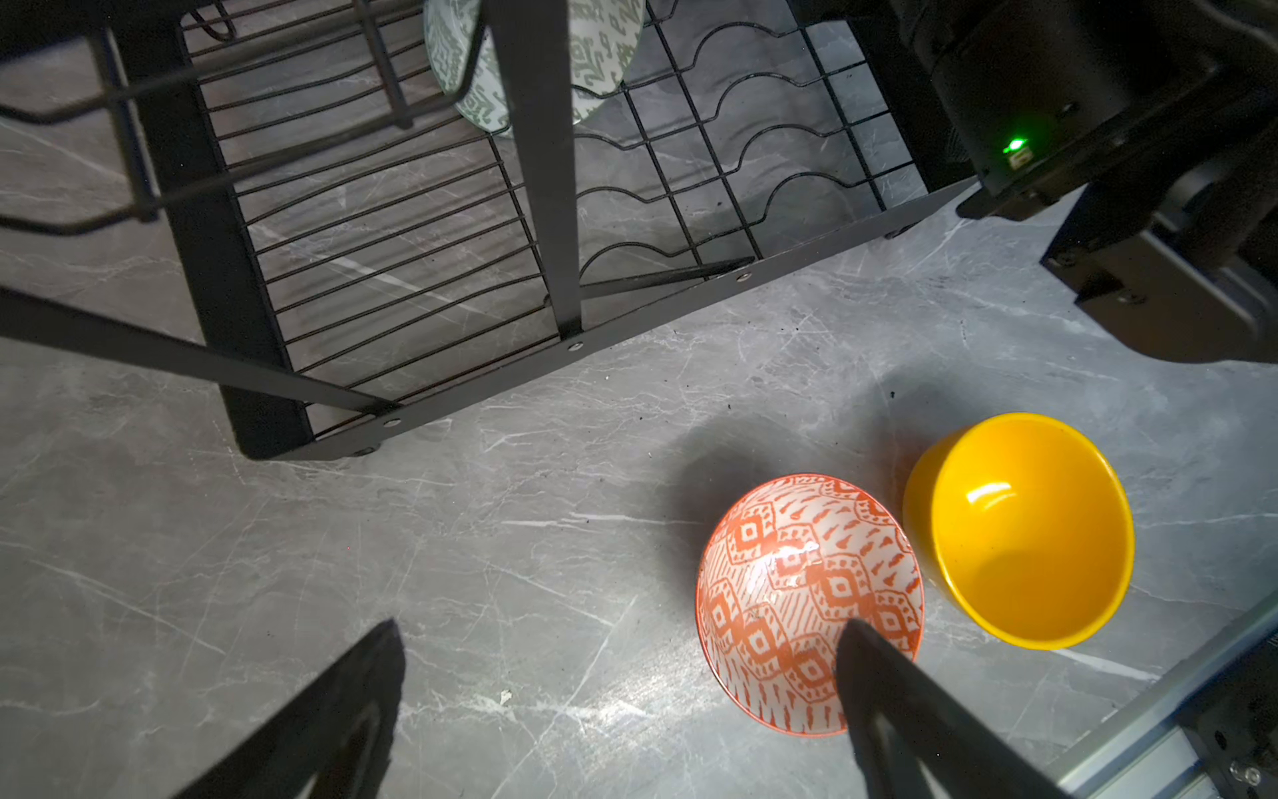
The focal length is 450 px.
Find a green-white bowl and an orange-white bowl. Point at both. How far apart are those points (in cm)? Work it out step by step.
Green-white bowl: pixel (601, 42), depth ~ 26.7 cm
Orange-white bowl: pixel (796, 574), depth ~ 26.7 cm
Difference across the image ~ 31.9 cm
Depth difference = 26.7 - 26.7 = 0.0 cm
Total distance = sqrt(difference across the image**2 + depth difference**2) = sqrt(31.9**2 + 0.0**2) = 31.9 cm
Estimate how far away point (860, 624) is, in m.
0.09
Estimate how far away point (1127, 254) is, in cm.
14.1
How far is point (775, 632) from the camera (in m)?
0.26
